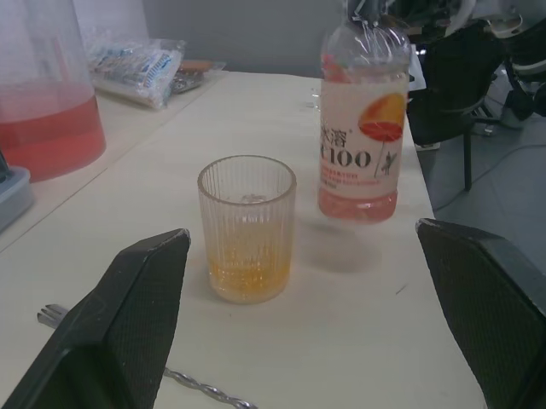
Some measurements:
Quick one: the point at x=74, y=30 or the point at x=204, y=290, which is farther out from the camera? The point at x=74, y=30.
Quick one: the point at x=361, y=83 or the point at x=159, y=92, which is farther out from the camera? The point at x=159, y=92.
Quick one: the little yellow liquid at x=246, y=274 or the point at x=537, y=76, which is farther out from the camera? The point at x=537, y=76.
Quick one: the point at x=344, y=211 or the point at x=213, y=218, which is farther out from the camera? The point at x=344, y=211.
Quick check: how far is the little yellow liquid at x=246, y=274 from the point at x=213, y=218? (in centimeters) About 5.1 cm.
